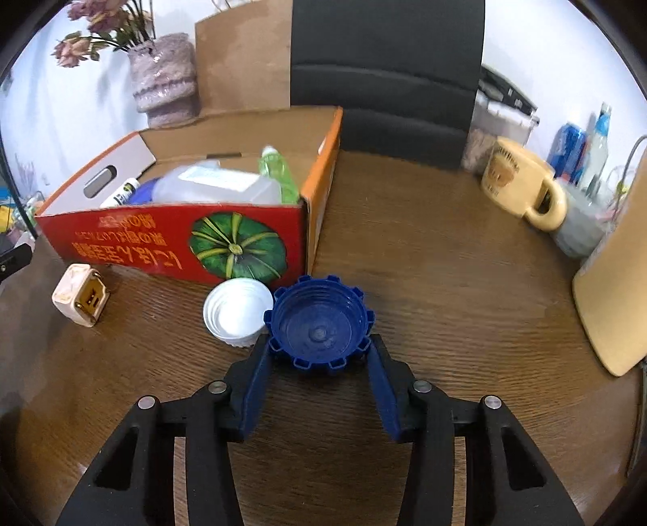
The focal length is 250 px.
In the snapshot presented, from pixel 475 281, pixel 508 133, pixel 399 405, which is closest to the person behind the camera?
pixel 399 405

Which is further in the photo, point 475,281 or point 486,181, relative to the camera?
point 486,181

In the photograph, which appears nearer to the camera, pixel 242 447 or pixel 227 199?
pixel 242 447

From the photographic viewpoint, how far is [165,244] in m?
0.13

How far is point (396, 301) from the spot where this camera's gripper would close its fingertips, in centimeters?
5.7

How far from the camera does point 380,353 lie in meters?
0.10

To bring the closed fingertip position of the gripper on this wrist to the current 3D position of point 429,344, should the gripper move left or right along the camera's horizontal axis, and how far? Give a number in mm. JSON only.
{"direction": "right", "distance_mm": 64}

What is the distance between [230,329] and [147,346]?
0.213 feet

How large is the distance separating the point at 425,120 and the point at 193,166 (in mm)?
286

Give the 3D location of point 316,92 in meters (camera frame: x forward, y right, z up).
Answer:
(0.269, -0.004, 0.244)

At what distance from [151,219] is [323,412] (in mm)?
137

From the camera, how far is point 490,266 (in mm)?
177

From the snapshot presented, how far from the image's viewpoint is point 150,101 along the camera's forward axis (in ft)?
0.91

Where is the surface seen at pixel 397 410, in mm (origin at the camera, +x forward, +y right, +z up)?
(65, 23, -41)

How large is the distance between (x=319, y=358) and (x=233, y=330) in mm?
48

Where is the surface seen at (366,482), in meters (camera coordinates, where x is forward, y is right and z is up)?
(0.084, 0.022, -0.097)

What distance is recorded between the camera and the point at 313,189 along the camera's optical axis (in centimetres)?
10.8

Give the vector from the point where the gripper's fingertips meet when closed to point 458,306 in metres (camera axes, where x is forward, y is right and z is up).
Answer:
(0.022, 0.094, 0.015)

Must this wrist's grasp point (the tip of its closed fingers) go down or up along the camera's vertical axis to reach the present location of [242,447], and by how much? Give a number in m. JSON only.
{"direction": "down", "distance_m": 0.047}

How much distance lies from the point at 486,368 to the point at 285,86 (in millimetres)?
419

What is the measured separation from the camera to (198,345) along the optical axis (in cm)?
13.0

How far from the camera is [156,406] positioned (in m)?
0.06

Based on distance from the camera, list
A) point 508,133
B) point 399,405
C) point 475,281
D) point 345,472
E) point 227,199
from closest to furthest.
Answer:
point 399,405, point 345,472, point 227,199, point 475,281, point 508,133

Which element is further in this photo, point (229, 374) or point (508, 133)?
point (508, 133)

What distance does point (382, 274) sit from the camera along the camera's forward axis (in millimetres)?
170

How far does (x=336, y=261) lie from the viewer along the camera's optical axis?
0.18m

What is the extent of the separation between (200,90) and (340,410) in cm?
52.2
